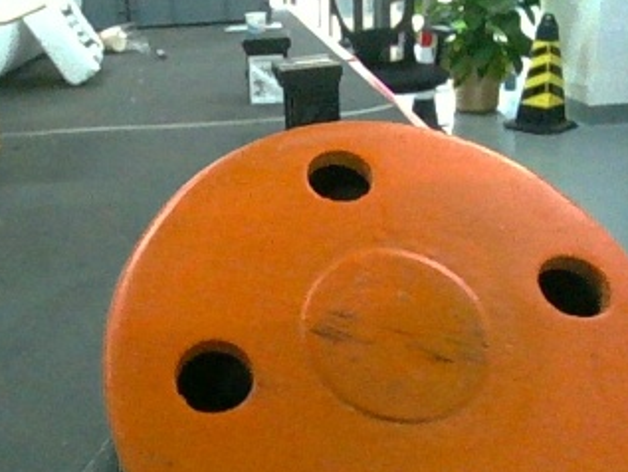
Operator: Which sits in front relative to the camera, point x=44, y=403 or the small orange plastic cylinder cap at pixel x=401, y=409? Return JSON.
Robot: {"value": "small orange plastic cylinder cap at pixel x=401, y=409"}
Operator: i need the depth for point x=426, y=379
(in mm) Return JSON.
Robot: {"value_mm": 65}
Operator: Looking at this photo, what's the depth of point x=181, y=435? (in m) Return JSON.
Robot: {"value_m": 0.064}
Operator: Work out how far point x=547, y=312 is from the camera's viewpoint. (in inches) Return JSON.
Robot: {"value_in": 2.7}
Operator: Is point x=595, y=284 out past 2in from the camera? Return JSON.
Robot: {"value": true}
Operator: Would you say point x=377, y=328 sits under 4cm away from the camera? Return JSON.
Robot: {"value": false}
